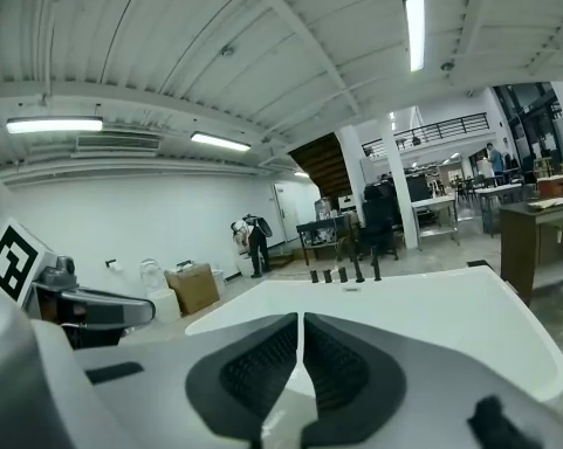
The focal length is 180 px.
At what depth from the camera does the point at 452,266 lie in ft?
5.259

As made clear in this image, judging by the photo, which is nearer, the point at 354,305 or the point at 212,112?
the point at 354,305

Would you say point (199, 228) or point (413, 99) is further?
point (199, 228)

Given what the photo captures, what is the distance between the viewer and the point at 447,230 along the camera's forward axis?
7.247 ft

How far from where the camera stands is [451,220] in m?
2.424

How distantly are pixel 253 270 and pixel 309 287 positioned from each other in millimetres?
2944

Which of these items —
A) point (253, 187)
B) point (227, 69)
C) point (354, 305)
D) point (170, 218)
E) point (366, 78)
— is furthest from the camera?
point (253, 187)

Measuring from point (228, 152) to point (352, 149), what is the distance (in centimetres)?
311.0

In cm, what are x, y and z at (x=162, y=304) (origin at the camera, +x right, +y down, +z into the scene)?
(-179.3, 116.6, 226.6)

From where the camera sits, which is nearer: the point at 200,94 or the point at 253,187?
the point at 200,94

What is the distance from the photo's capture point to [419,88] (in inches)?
86.21

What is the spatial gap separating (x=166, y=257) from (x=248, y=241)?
5.393 feet

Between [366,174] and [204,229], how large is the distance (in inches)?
176.21

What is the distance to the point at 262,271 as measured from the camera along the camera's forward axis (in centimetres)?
397.1

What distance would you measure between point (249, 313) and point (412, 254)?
8.763 feet

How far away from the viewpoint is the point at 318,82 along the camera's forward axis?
2.224 m

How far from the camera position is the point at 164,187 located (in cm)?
325.9

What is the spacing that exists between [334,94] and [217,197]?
3298 millimetres

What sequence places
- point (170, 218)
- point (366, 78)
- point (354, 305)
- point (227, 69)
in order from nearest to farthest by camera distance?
point (354, 305) < point (227, 69) < point (366, 78) < point (170, 218)

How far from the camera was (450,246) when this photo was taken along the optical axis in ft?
7.033

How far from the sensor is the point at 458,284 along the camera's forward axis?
53.9cm

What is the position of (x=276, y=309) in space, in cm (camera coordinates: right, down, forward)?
(-4.4, 64.4, 126.7)

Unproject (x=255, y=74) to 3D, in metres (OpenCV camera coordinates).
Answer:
(-0.379, -1.953, 1.913)
